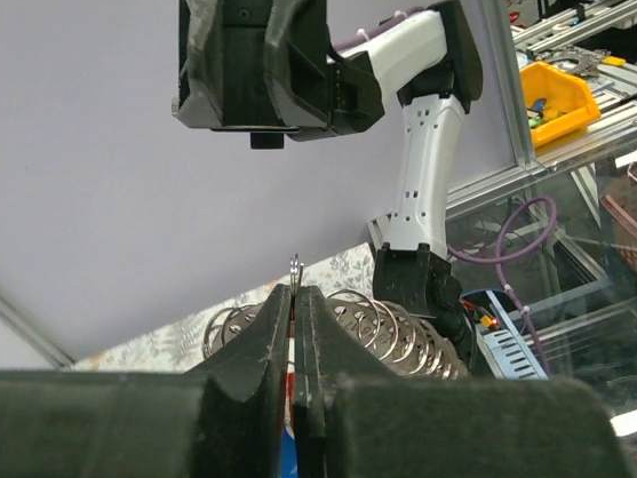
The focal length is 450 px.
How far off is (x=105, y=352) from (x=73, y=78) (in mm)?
538

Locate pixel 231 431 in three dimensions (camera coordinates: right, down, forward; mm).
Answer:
(-8, 19, 43)

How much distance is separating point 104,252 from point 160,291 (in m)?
0.133

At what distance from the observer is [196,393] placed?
32mm

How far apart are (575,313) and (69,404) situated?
59.4cm

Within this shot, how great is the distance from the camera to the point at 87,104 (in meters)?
0.687

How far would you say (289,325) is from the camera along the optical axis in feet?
0.351

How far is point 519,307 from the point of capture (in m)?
0.559

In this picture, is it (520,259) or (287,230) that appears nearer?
(520,259)

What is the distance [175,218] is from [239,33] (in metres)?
0.641

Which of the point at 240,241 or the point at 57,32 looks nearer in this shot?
the point at 57,32

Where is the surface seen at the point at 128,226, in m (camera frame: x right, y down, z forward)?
(-0.352, -0.022, 0.809)

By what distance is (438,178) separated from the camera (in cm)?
50.9

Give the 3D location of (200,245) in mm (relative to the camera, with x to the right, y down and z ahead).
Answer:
(-226, 12, 845)

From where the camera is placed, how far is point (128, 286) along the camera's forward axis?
879mm

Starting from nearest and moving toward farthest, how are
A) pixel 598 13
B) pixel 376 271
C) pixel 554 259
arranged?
1. pixel 376 271
2. pixel 554 259
3. pixel 598 13

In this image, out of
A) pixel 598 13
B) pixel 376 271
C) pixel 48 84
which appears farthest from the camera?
pixel 598 13

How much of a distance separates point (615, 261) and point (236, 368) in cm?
62.0

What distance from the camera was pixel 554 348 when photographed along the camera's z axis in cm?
50.5

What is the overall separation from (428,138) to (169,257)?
557mm

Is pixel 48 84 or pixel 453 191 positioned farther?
pixel 453 191

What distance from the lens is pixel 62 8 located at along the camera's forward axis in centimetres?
61.4

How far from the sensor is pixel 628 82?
856 mm
